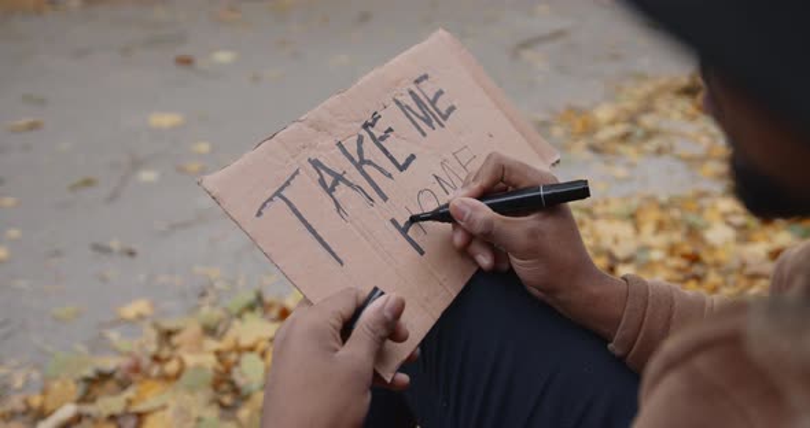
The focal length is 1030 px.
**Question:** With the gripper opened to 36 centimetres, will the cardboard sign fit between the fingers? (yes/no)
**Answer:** yes

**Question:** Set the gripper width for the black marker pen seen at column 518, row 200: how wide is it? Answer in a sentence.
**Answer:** I'd say 1.5 centimetres.

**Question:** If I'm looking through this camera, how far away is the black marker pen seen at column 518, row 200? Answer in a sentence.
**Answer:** Its depth is about 70.9 centimetres.

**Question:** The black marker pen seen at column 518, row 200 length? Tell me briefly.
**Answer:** 12.5 centimetres or so.

